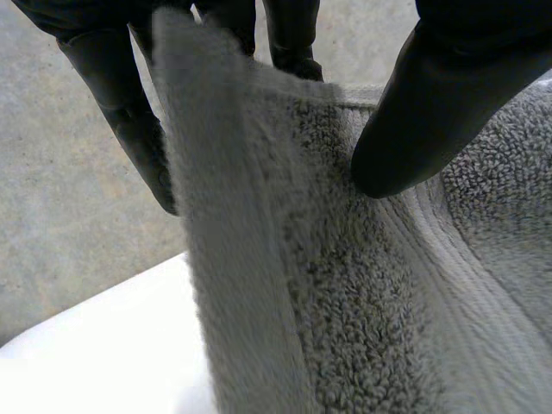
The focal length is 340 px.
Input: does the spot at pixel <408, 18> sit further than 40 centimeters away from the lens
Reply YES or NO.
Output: YES
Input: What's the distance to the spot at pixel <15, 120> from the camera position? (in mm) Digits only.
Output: 488
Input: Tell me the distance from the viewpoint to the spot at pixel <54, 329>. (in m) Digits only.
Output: 0.499
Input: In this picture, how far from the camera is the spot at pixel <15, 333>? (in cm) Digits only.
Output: 52.7
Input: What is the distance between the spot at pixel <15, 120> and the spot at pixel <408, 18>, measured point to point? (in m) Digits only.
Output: 0.734
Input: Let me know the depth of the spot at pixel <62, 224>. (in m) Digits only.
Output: 0.530
